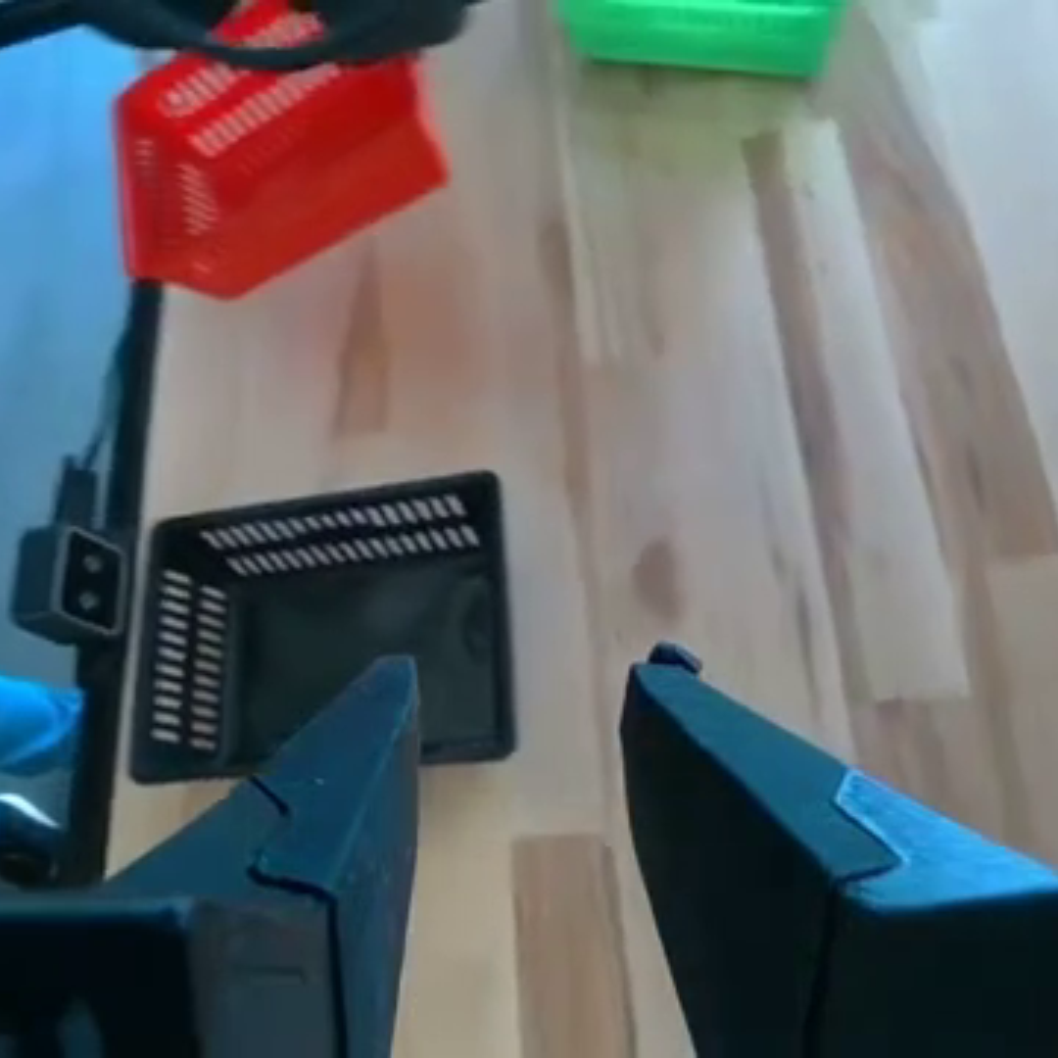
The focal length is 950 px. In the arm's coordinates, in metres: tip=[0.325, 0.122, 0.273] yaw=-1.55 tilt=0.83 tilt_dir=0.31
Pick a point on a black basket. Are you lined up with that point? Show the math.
Black basket: pixel (330, 618)
Going straight down, the gripper lands at: (686, 884)
Offset right in the image ≈ -0.145 m
Offset up in the image ≈ 0.116 m
Image right, in the arm's axes = (cos(yaw), sin(yaw)) = (cos(-1.55), sin(-1.55)) = (0.021, -1.000)
Image up, in the arm's axes = (-sin(yaw), cos(yaw)) = (1.000, 0.021)
Move = offset right × image right + offset up × image up = -0.145 × (0.021, -1.000) + 0.116 × (1.000, 0.021) = (0.113, 0.147) m
New position = tip + move = (0.325, 0.122) + (0.113, 0.147) = (0.438, 0.269) m
Distance to move = √(0.113² + 0.147²) = 0.185 m
Lined up (within 0.02 m)? 0.185 ≥ 0.02, so no
